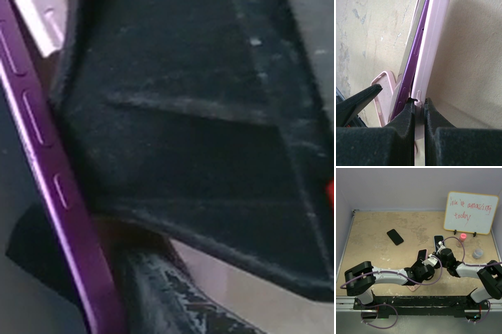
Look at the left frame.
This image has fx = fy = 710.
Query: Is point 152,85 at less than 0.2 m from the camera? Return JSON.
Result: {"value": true}
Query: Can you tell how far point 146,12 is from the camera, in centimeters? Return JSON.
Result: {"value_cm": 10.3}
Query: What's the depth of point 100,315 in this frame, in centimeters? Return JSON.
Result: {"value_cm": 12.3}
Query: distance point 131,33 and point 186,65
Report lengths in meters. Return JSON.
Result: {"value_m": 0.011}
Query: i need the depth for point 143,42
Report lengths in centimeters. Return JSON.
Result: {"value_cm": 10.6}
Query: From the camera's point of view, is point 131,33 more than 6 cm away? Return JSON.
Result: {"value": true}
